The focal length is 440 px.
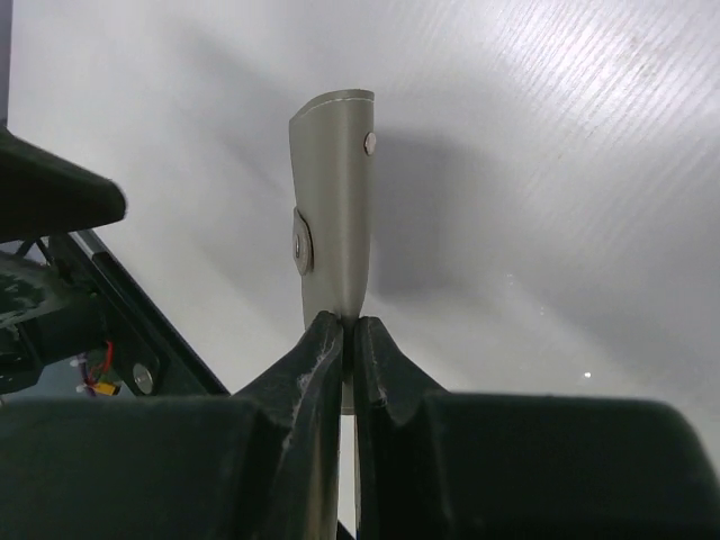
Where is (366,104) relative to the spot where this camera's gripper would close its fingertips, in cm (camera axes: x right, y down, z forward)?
(0.5, -6.8, -1.8)

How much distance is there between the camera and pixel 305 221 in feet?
0.548

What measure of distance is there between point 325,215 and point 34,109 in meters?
0.398

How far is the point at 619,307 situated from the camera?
0.604 feet

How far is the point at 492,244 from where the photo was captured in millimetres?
205

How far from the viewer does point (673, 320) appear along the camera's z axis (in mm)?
175

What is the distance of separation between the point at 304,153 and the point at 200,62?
0.161m

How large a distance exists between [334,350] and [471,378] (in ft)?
0.461

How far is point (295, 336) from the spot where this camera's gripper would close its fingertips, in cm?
14.5

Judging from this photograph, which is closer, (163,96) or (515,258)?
(515,258)

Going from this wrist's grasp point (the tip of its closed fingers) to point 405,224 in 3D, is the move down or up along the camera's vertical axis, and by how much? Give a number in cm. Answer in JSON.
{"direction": "up", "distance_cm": 4.2}

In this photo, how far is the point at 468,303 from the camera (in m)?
0.218

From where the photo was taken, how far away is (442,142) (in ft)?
0.673

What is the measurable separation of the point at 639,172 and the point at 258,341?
23.9cm

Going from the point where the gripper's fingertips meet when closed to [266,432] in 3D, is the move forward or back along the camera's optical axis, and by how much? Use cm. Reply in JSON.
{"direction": "back", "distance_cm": 11.5}

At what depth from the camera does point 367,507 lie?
2.80 inches

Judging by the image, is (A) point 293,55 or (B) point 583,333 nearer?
(B) point 583,333

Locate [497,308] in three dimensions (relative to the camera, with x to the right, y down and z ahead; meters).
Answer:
(0.065, 0.017, 0.211)

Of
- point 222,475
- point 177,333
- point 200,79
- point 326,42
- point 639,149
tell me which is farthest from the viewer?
point 177,333

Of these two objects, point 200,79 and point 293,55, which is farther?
point 200,79

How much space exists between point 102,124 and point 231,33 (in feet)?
0.506

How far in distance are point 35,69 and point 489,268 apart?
41.5 centimetres

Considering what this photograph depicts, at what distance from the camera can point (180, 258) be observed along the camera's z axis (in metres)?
0.334

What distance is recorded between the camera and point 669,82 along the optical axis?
0.158 m

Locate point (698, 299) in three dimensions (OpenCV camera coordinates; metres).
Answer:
(0.128, 0.010, 0.170)

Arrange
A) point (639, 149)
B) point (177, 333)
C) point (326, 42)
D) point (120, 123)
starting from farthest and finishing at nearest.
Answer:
point (177, 333), point (120, 123), point (326, 42), point (639, 149)

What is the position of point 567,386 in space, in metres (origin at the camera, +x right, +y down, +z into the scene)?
(0.095, 0.052, 0.203)
